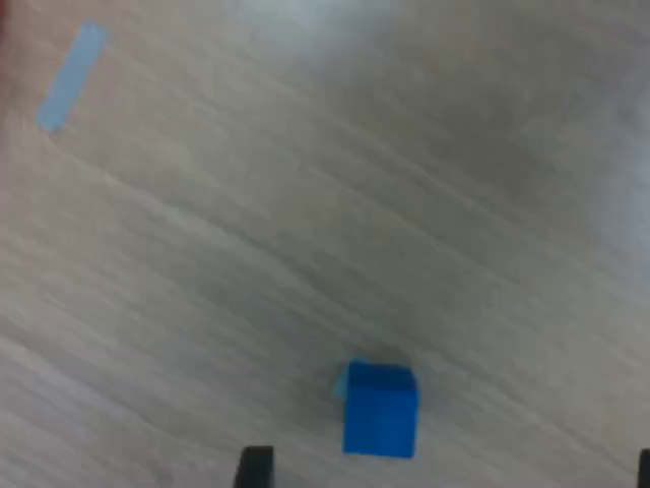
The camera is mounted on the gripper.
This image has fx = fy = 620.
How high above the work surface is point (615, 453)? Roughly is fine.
Its height is 0 centimetres.
